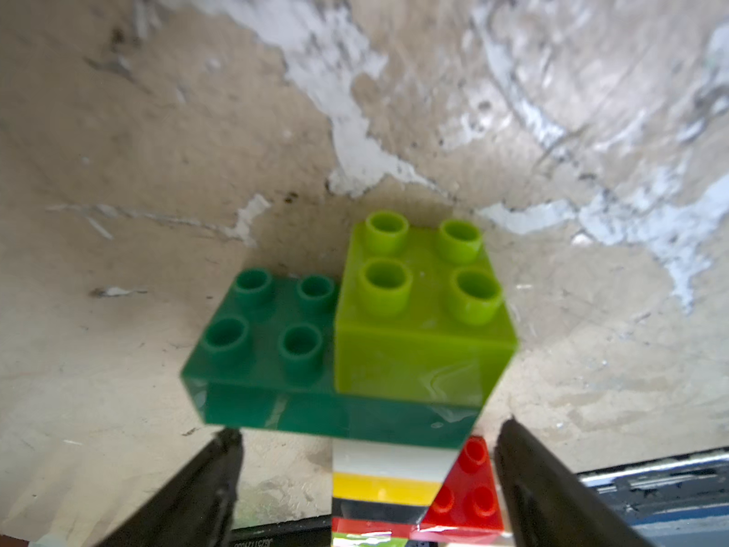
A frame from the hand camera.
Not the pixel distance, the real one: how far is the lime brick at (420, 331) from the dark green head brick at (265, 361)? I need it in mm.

Just about 34 millimetres.

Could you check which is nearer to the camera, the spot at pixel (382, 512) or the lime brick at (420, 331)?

The lime brick at (420, 331) sits closer.

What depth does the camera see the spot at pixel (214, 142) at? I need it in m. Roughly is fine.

That's 0.07 metres.

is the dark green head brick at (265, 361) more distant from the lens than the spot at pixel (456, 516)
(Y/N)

N

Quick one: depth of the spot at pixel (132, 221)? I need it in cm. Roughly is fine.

It's roughly 8 centimetres from the lens.

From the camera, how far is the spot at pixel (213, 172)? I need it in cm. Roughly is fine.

Somewhere near 7 centimetres.

